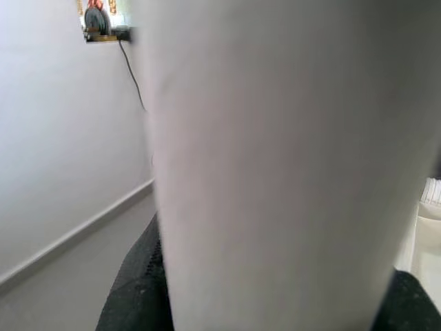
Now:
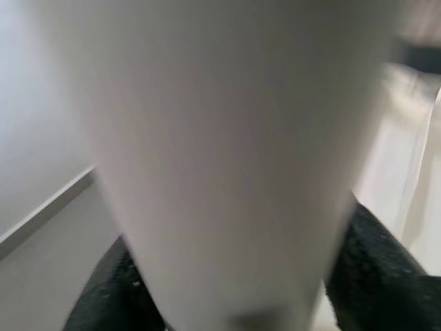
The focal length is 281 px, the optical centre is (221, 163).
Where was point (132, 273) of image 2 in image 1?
on the gripper
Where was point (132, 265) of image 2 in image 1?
on the gripper
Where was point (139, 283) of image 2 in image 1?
on the gripper
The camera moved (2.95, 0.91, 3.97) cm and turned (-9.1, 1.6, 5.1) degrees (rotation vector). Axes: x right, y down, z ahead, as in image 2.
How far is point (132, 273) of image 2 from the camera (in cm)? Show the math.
In image 1: it moves with the camera, so can't triangulate
Estimated depth ≈ 6.5 cm
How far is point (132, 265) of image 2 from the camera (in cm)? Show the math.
In image 1: it moves with the camera, so can't triangulate
Estimated depth ≈ 6.6 cm
